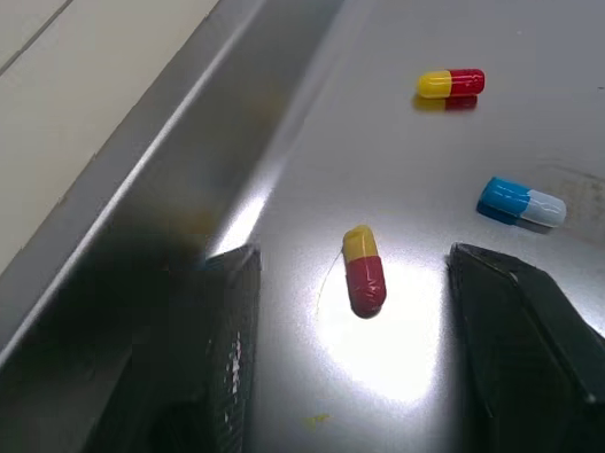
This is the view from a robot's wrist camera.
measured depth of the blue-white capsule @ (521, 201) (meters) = 0.101
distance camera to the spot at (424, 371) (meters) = 0.092
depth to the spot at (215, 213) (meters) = 0.109
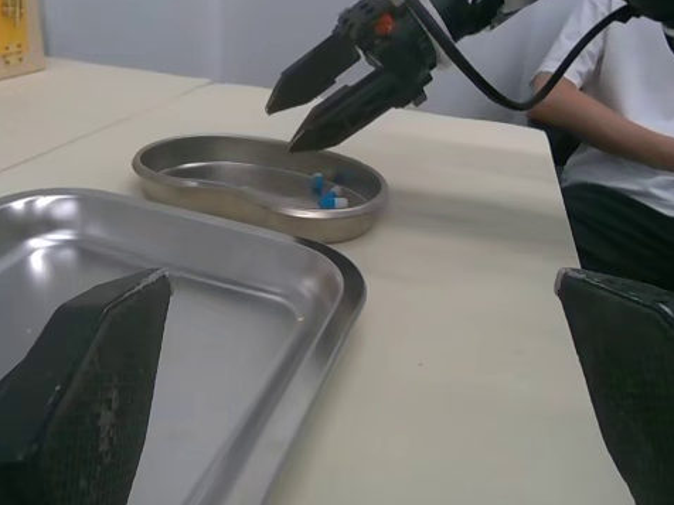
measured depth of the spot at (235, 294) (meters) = 0.277
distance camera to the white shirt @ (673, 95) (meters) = 1.084
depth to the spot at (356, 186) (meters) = 0.394
